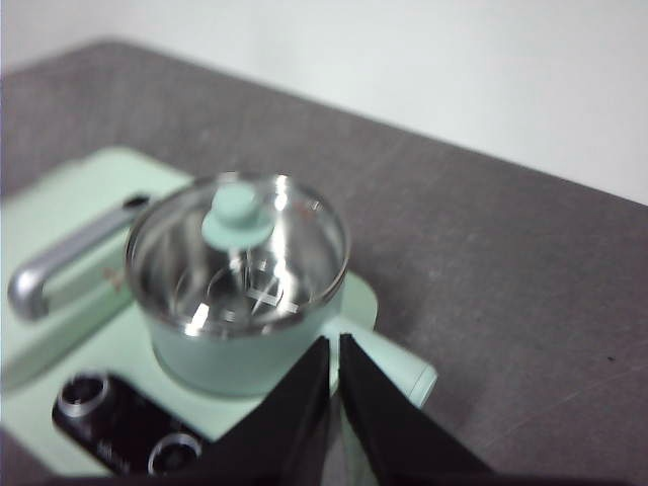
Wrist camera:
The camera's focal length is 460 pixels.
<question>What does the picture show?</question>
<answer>A toy-like mint green stove with a lidded silver and green pot on it sits on a dark surface, with dark gripper fingers at the bottom edge.</answer>
<question>Work out how far the spot at pixel (88, 423) is from the camera's viewpoint.</question>
<answer>approx. 12.2 inches</answer>
<question>What's the depth to the point near (242, 294)?</question>
<answer>approx. 13.9 inches</answer>
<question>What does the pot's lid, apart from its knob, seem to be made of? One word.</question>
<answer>Metal</answer>
